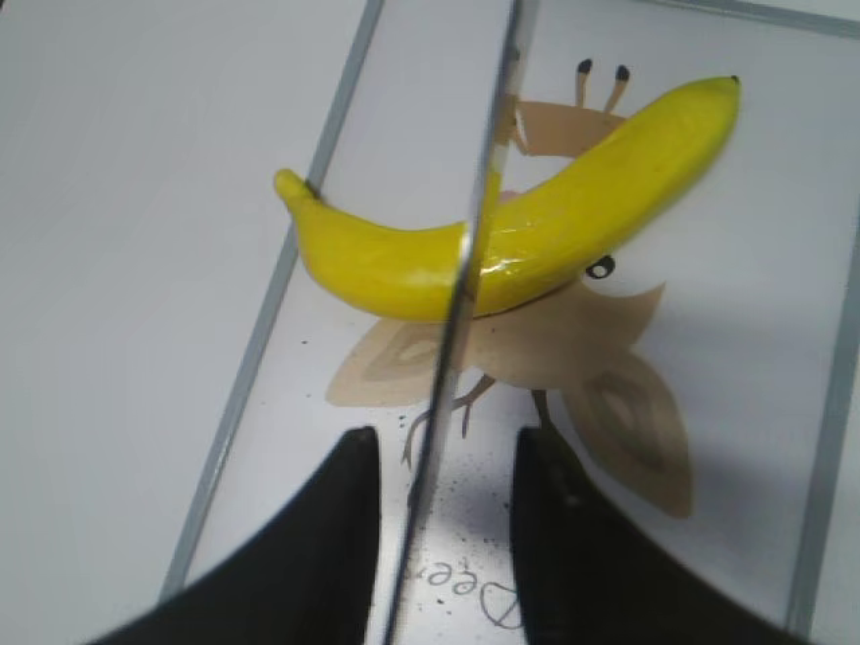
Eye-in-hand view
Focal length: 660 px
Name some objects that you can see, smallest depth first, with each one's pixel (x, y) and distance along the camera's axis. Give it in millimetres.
1. yellow banana: [542, 238], 225 mm
2. grey rod: [820, 499], 229 mm
3. white giraffe placemat: [687, 370], 242 mm
4. grey rod: [186, 547], 255 mm

